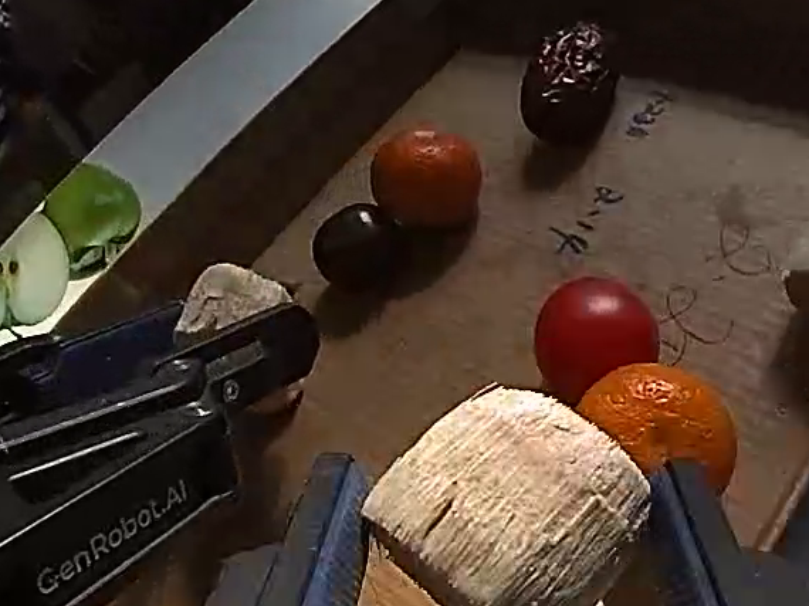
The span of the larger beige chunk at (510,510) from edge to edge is 3 cm.
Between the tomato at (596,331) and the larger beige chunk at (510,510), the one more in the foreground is the larger beige chunk.
